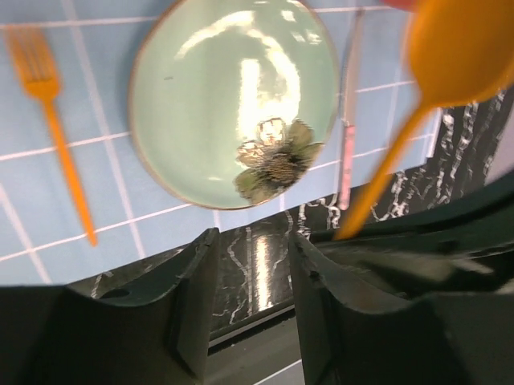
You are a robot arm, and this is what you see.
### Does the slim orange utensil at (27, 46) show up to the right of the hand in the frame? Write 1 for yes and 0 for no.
0

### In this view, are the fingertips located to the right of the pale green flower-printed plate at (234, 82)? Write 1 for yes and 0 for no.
1

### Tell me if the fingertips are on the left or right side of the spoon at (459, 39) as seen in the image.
left

